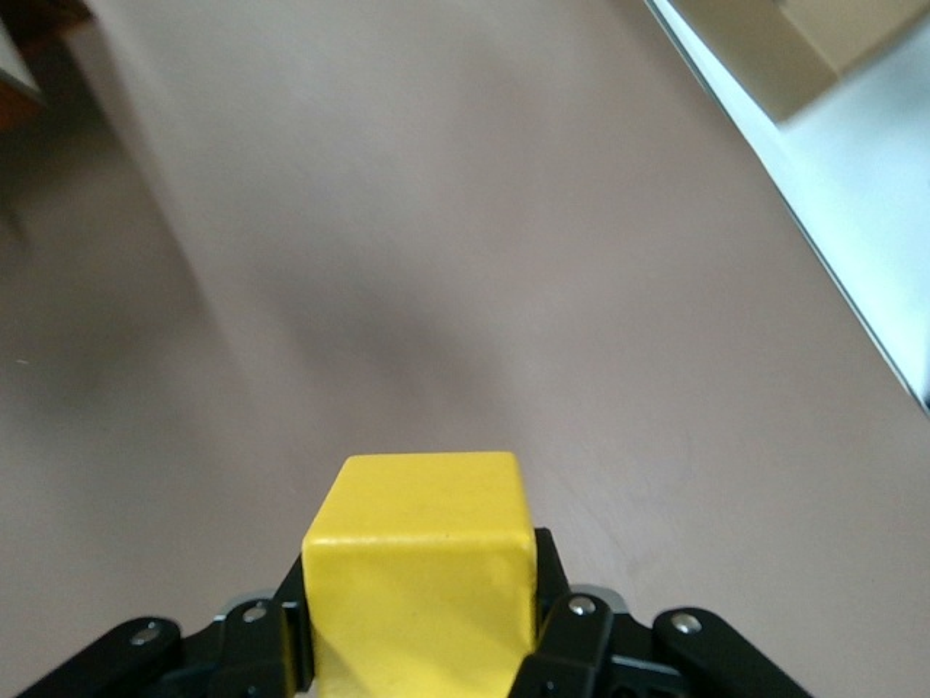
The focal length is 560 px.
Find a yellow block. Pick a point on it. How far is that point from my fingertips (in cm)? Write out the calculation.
Where the fingertips would meet: at (431, 556), depth: about 16.4 cm
Yellow block: at (422, 544), depth: about 11.9 cm
Forward = object depth - fingertip depth = 11.9 - 16.4 = -4.5 cm
Right of the fingertips: about 0.1 cm
Down from the fingertips: about -1.9 cm
Total distance = sqrt(forward^2 + right^2 + down^2) = sqrt((-4.5)^2 + 0.1^2 + (-1.9)^2) = 4.9 cm
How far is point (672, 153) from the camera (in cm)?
37.9
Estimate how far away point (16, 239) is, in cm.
38.9
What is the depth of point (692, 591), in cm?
35.4
